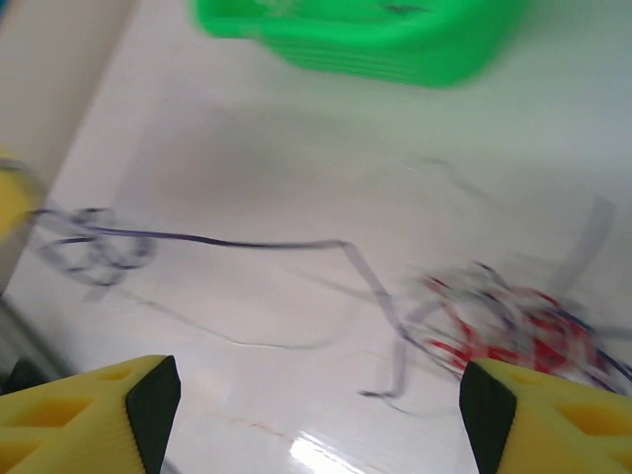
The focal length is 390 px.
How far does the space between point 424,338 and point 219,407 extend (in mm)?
168

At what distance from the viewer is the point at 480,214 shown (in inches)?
9.26

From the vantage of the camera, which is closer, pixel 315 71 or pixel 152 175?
pixel 315 71

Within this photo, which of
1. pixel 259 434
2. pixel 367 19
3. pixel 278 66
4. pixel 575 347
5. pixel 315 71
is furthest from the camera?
pixel 278 66

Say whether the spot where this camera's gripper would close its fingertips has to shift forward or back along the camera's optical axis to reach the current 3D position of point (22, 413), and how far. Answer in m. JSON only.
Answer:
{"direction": "back", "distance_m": 0.028}

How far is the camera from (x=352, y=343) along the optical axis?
255 mm

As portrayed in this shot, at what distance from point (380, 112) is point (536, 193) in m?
0.130

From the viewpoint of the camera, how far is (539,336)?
0.657ft

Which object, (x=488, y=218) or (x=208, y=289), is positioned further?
(x=208, y=289)

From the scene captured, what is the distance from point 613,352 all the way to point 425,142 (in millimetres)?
162

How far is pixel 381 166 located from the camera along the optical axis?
0.931 feet

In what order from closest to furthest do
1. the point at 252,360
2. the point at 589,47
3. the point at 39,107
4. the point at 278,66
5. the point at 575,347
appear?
the point at 575,347 < the point at 589,47 < the point at 252,360 < the point at 278,66 < the point at 39,107

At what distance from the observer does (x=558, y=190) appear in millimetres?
216

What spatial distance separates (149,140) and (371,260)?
0.349 m

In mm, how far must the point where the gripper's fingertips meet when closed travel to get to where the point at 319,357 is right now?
177

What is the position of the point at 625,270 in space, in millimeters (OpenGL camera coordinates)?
(154, -16, -189)

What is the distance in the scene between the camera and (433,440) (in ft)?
0.696

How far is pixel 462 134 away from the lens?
25.7cm

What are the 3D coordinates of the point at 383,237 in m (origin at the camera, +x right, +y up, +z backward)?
(0.047, 0.000, -0.266)

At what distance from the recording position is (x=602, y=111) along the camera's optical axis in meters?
0.216

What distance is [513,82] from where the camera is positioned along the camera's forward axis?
0.816ft

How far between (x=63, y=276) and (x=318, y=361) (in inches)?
15.58

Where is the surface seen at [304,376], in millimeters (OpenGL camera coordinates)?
(-7, -96, -266)

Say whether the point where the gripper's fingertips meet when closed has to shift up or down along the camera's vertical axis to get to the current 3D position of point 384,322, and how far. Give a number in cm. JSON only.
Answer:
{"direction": "down", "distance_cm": 2.1}

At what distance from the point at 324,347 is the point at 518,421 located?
7.96 inches

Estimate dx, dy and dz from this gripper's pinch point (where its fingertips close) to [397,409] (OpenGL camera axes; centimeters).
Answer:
(4.8, -6.8, -13.3)

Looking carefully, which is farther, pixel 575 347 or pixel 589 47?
pixel 589 47
